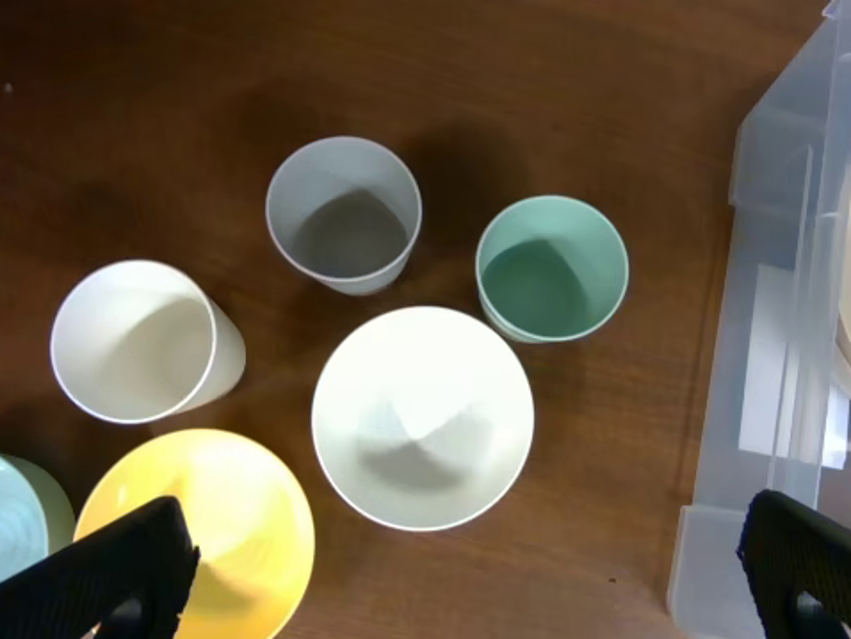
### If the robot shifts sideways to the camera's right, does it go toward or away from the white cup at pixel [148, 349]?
away from

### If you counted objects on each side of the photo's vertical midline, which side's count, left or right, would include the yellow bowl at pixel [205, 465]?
left

